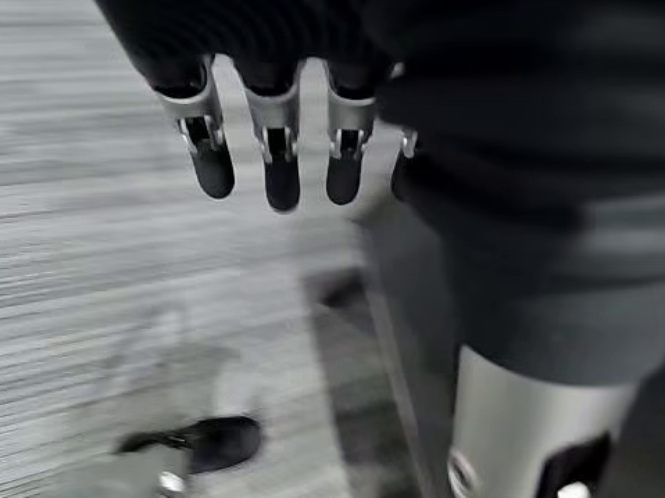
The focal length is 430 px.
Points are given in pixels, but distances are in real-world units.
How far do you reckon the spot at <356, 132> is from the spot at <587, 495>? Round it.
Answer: Around 5 inches.
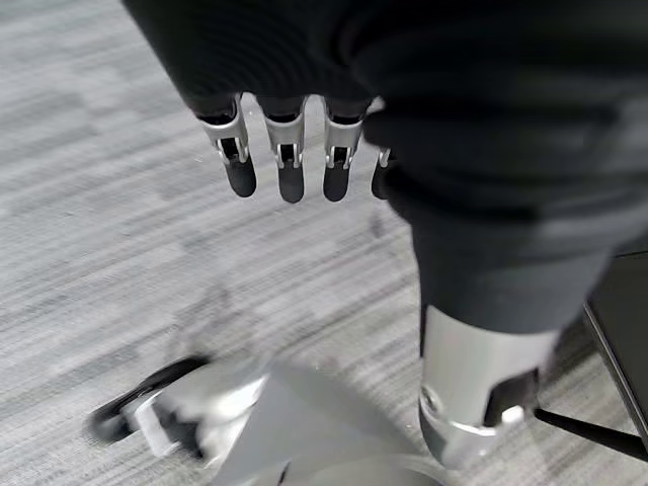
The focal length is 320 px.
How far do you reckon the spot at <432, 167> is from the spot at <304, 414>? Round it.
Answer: Around 8 inches.
